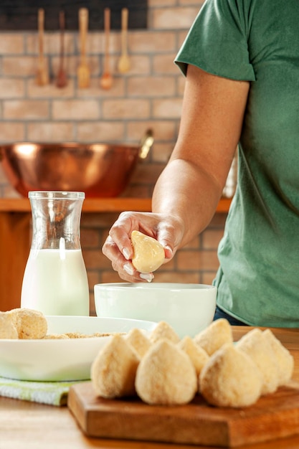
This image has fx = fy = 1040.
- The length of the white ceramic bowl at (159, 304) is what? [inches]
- It measures roughly 7.0 in.
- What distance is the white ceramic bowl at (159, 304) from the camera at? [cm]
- It's about 154.4 cm away.
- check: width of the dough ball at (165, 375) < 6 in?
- Yes
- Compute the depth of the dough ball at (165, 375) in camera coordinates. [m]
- The dough ball at (165, 375) sits about 1.128 m away.
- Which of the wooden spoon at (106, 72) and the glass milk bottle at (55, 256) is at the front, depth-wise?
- The glass milk bottle, it seems.
